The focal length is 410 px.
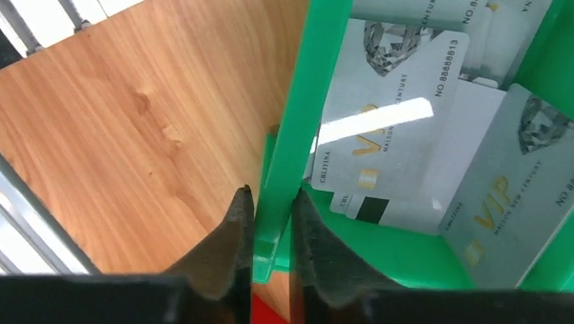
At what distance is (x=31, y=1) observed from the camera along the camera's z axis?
0.618 ft

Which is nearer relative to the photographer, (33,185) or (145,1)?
(145,1)

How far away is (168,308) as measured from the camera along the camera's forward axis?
0.033 m

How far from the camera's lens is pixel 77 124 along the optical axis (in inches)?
7.98

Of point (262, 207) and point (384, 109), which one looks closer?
point (262, 207)

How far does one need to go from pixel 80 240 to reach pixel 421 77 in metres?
0.208

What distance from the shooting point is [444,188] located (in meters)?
0.199

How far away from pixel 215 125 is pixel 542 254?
0.482 ft

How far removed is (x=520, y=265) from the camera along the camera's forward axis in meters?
0.158

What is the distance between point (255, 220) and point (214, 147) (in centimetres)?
10.6

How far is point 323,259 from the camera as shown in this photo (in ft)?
0.281

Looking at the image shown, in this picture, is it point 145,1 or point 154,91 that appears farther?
point 154,91

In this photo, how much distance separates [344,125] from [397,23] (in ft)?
0.155

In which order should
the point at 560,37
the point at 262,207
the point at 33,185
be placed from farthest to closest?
the point at 33,185 > the point at 560,37 > the point at 262,207

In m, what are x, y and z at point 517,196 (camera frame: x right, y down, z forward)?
(0.090, 0.014, 0.163)

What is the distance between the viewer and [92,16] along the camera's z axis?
19.1 cm

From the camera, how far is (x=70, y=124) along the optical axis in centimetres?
20.3

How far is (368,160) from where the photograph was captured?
190mm

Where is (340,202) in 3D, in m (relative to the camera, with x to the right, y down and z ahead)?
(0.026, 0.020, 0.203)

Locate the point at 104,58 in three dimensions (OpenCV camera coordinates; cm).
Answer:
(-8.3, -4.7, 18.5)

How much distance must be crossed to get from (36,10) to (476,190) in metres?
0.221

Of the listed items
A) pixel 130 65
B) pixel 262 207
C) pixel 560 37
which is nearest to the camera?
pixel 262 207

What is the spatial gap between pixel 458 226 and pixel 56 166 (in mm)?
206
